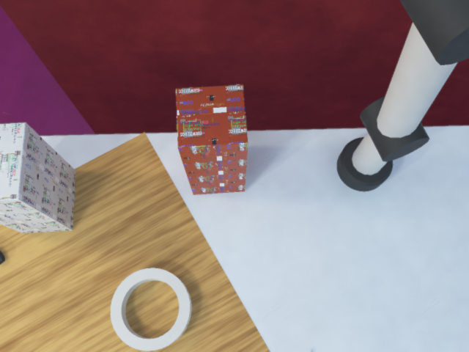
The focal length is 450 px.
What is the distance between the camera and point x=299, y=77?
104 centimetres
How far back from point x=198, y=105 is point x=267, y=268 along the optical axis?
13 centimetres
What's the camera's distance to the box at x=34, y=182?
53 centimetres
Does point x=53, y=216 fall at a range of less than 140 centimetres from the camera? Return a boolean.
true
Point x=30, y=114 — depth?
137 centimetres
